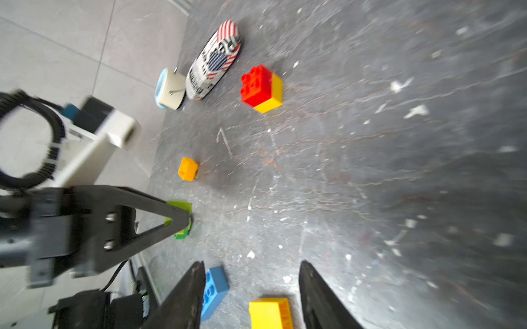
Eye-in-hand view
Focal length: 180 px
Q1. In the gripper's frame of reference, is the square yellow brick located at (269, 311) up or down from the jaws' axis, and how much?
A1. down by 10.1 cm

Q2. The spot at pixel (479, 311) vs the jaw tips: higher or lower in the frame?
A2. lower

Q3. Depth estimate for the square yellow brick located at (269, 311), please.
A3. 17.0 cm

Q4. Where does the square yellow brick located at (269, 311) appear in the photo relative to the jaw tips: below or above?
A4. below

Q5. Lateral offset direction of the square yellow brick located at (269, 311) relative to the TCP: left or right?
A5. right

